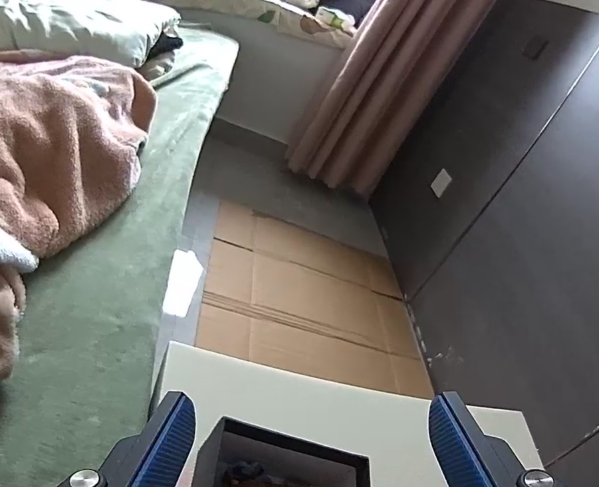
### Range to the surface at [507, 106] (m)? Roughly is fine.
~1.2 m

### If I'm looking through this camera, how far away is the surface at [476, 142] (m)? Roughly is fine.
~1.3 m

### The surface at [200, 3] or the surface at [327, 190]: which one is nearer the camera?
The surface at [200, 3]

